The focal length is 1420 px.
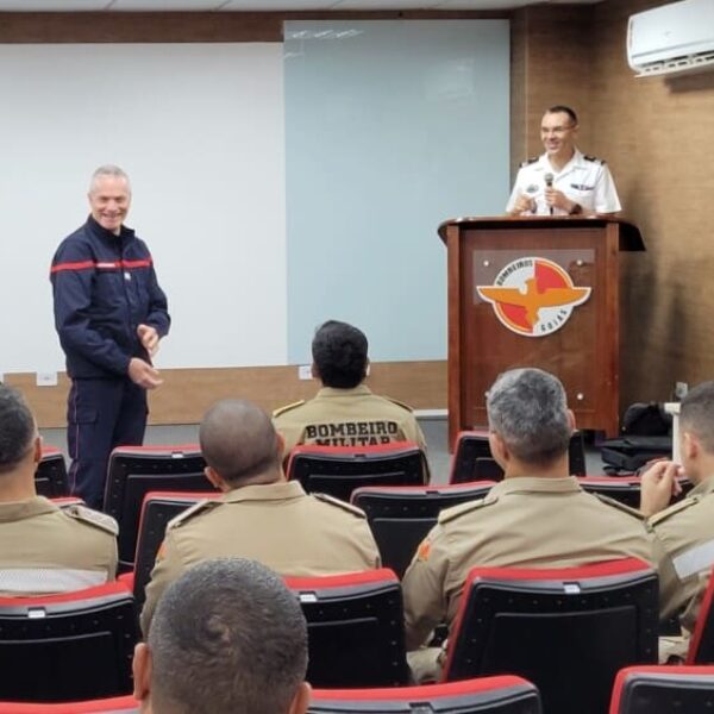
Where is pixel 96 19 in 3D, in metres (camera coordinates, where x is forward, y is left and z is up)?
(9.14, 1.67, 2.17)

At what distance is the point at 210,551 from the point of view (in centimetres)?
296

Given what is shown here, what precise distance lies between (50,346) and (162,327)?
3226 millimetres

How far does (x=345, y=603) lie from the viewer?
264cm

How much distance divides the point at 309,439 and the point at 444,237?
3.39 metres

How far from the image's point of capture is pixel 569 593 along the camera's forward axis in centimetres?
264

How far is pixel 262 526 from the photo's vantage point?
303 cm

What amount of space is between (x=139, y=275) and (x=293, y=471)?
222 cm

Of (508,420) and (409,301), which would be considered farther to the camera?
(409,301)

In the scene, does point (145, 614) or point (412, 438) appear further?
point (412, 438)

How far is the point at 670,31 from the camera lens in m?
7.98

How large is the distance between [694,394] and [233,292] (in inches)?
247

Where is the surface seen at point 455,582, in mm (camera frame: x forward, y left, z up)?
(3006, -207, -477)

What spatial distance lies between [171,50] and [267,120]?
760mm

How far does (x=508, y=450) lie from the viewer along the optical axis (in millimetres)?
3215

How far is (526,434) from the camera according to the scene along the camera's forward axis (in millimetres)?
3182

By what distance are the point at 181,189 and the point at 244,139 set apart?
53cm

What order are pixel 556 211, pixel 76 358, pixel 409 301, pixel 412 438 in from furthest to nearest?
pixel 409 301
pixel 556 211
pixel 76 358
pixel 412 438

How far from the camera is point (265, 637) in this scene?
4.52ft

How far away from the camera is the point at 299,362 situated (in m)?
9.60

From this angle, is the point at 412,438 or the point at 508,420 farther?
the point at 412,438

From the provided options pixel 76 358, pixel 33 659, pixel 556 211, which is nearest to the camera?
pixel 33 659

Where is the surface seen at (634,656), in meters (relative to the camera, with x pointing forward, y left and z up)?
(2.77, -0.54, -0.58)
